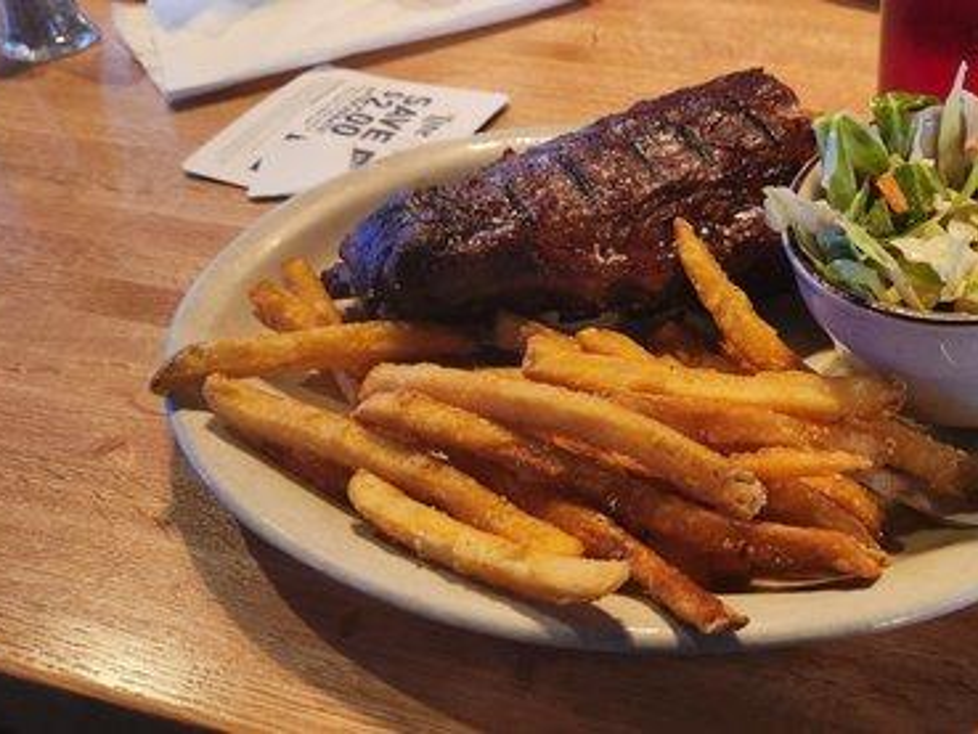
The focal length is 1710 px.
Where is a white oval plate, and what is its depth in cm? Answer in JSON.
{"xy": [613, 616], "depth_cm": 48.9}
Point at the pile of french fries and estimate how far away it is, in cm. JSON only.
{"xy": [589, 443], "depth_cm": 50.7}
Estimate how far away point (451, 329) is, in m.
0.61
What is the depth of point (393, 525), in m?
0.50
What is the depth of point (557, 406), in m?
0.50
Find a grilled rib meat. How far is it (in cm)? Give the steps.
Position in the image: (587, 213)
Endpoints: (337, 292), (809, 139)
Size in the image = sqrt((809 - 337)**2 + (292 - 139)**2) = 496 px
Physical size ~ 17.8 cm
Distance = focal length * physical size / size in the image = 1710 * 17.8 / 496 = 61.4 cm
